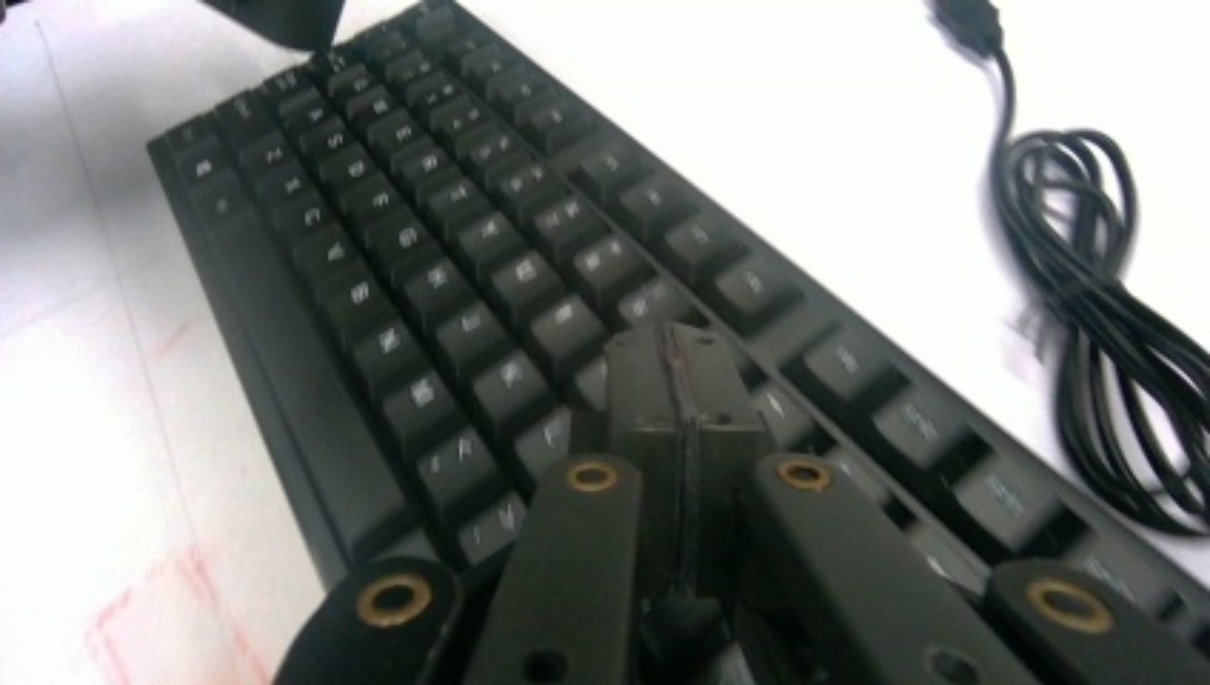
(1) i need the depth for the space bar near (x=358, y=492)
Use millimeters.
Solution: 132 millimeters
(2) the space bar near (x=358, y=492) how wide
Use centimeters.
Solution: 1.5 centimeters
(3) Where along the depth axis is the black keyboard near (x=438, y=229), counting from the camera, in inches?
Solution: 6.9 inches
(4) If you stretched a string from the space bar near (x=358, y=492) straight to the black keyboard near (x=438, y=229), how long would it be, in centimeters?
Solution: 7.7 centimeters
